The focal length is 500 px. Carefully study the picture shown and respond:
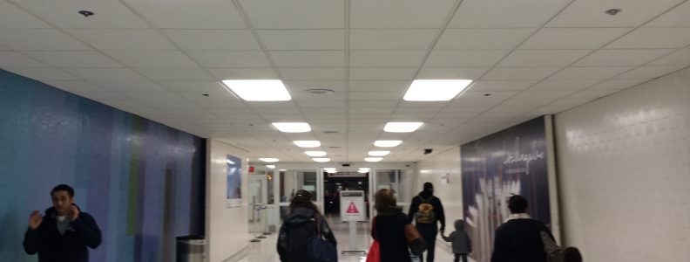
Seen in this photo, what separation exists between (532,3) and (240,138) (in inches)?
305

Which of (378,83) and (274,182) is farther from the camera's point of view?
(274,182)

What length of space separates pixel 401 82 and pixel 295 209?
5.24 feet

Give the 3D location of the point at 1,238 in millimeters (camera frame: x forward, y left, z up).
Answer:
(4141, 2868, -898)

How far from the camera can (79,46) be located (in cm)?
357

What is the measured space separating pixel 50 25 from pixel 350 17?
1.89 metres

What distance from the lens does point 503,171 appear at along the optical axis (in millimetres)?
8867

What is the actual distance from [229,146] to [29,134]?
6.77 metres

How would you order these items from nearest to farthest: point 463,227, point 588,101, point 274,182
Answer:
point 588,101, point 463,227, point 274,182

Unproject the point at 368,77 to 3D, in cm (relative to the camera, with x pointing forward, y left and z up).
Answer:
(460, -22, 50)

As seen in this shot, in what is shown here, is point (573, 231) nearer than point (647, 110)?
No

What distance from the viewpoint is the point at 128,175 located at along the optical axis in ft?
21.5

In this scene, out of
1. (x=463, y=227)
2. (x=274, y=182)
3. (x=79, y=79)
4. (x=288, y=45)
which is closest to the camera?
(x=288, y=45)

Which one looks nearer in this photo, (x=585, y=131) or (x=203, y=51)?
(x=203, y=51)

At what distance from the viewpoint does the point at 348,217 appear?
12578mm

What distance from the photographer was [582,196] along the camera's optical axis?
20.7 feet

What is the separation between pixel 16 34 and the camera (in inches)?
129

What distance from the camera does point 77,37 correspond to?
3375 millimetres

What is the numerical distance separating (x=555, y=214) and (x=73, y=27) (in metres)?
6.13

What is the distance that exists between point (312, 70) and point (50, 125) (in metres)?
2.67

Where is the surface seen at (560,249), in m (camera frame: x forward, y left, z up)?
(3.48, -1.51, -0.83)

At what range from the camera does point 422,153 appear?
14578mm

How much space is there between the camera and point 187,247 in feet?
26.0
